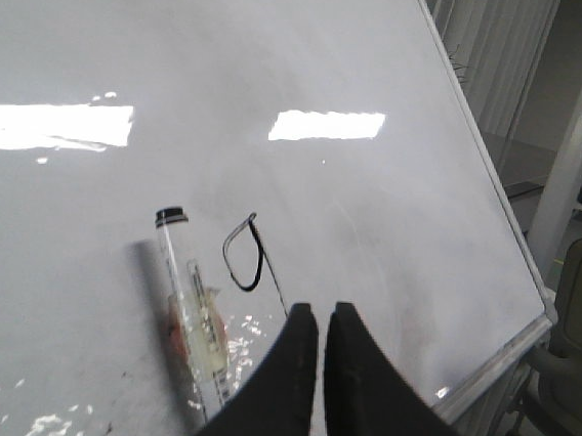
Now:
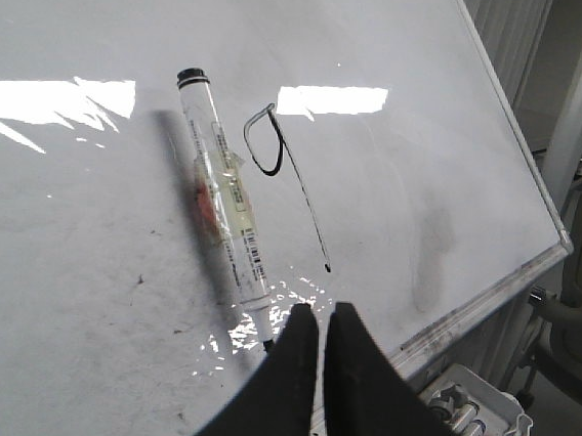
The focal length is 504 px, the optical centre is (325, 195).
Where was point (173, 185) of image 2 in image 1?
[147, 320]
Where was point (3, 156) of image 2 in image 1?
out of view
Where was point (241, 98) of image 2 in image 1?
[222, 213]
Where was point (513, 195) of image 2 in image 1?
[498, 269]
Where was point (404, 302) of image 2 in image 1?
hidden
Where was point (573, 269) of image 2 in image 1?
[562, 320]
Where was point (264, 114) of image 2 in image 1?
[245, 225]
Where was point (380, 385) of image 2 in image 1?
on the gripper
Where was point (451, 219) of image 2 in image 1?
[432, 306]
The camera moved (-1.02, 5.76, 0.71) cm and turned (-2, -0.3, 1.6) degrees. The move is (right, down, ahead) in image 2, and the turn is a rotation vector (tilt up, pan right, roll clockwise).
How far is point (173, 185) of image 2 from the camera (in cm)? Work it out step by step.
Match in image 1: (147, 320)
Lens distortion: small
With the camera's turn undone = (147, 320) rotated by (2, 0.3, -1.6) degrees = (155, 306)
Parallax in y = 306 − 185 = 121 px
Pixels from centre = 306 − 195 = 111 px
Depth = (focal length × move down − pixels from centre × move ahead) / parallax = (504 × 5.76 − 111 × 0.71) / 121 = (2903.04 − 78.81) / 121 = 2824.23 / 121 = 23.3 cm
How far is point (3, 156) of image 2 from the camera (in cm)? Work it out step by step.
Match in image 1: out of view, so can't triangulate
Depth by eye ≈ 18.8 cm
